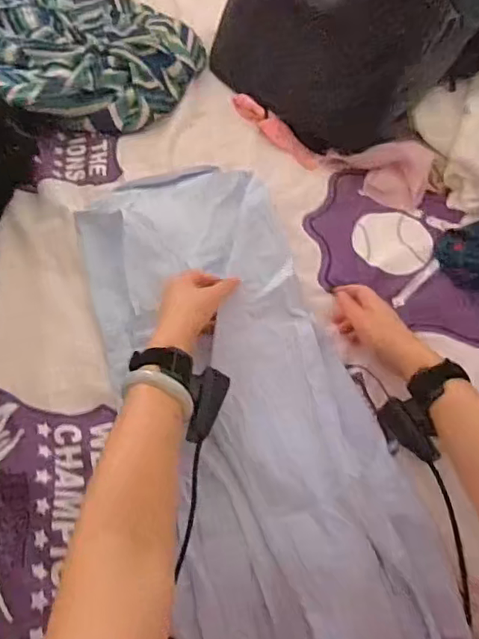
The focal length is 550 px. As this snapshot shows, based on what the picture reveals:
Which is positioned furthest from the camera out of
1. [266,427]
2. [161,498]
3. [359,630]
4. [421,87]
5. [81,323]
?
[421,87]

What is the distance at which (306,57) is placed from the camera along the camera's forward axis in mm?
761

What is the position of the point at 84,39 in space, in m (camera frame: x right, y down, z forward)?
(-0.257, -0.463, 0.892)

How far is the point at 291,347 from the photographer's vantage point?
0.610 meters

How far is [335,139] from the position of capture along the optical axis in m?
0.793

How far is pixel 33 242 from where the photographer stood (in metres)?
0.709

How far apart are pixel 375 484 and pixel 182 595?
0.683ft

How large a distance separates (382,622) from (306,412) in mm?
198

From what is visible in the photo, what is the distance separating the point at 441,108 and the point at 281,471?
0.554 metres

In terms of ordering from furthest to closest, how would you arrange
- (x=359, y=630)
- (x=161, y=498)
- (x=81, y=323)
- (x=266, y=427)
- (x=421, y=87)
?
1. (x=421, y=87)
2. (x=81, y=323)
3. (x=266, y=427)
4. (x=359, y=630)
5. (x=161, y=498)

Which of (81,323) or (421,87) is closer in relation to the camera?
(81,323)

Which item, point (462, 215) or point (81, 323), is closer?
point (81, 323)

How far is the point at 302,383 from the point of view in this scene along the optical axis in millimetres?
588

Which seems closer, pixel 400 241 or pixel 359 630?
pixel 359 630

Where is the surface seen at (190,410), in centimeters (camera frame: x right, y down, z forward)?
(-4.4, 8.1, 49.1)

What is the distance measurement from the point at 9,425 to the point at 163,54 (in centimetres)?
58.9

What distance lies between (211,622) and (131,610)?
0.195m

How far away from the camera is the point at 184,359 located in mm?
510

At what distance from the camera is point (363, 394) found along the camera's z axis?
0.605 meters

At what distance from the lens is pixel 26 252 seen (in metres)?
0.702

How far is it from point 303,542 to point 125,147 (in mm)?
586

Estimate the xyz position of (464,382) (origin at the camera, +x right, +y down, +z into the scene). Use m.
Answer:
(0.212, 0.059, 0.520)

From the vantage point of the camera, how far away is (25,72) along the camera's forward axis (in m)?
0.806
